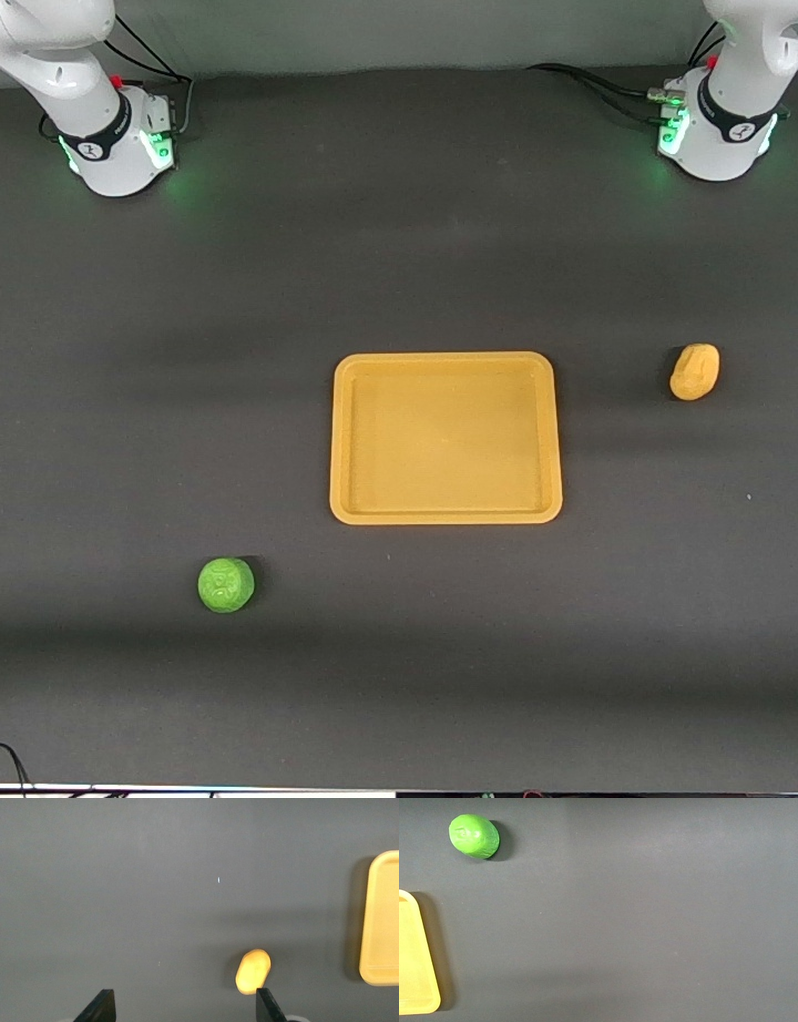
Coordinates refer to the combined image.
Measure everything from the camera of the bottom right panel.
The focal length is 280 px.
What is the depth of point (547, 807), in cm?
52.1
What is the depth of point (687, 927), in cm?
56.8
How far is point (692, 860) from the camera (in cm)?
53.7
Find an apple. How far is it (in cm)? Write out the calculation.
Pixel: (474, 835)
Endpoints: (469, 855), (479, 816)
Apparent size = sqrt((479 - 469)**2 + (855 - 816)**2) = 40 px
Actual size ~ 7.2 cm
Depth = focal length * actual size / apparent size = 280 * 7.2 / 40 = 50.4 cm
